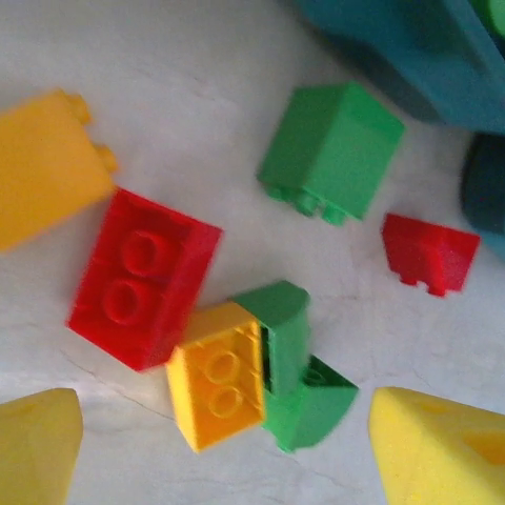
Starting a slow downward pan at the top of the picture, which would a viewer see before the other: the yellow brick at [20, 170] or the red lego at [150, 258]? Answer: The yellow brick
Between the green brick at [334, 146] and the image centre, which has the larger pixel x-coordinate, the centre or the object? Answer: The object
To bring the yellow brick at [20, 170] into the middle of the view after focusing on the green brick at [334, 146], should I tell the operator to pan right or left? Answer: Left
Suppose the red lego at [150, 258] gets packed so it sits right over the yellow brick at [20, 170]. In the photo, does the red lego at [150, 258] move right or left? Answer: Left
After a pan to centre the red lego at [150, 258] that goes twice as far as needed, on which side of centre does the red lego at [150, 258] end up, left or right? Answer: Right
